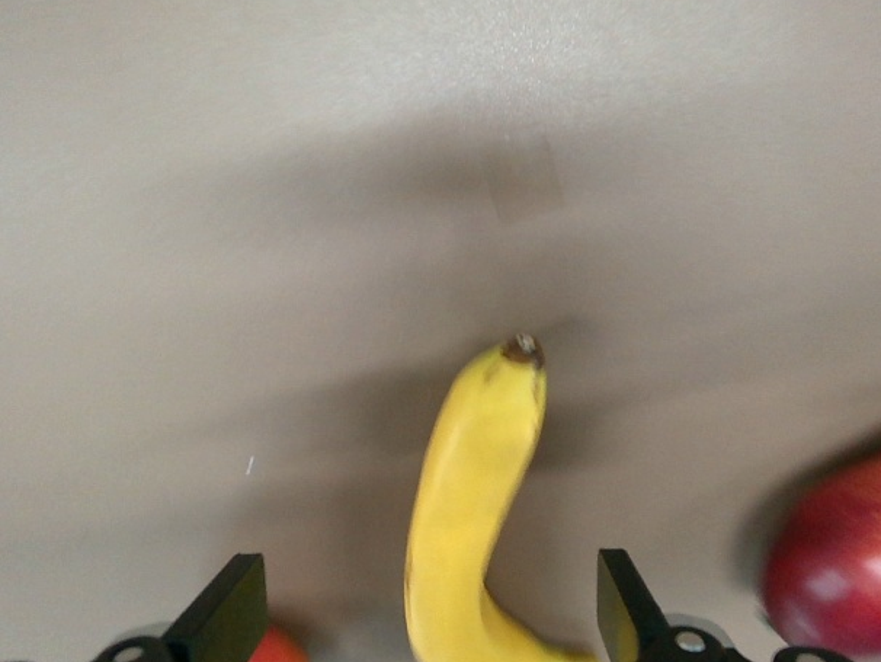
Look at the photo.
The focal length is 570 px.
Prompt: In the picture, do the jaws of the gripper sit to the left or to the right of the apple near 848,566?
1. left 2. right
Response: 1. left

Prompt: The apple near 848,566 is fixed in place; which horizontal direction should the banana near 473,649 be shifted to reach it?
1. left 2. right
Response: 2. right

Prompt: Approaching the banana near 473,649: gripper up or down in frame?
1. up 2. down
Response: 2. down

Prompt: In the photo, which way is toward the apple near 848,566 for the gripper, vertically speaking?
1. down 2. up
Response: 1. down

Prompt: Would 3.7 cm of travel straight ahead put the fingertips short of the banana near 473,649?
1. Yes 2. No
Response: 1. Yes

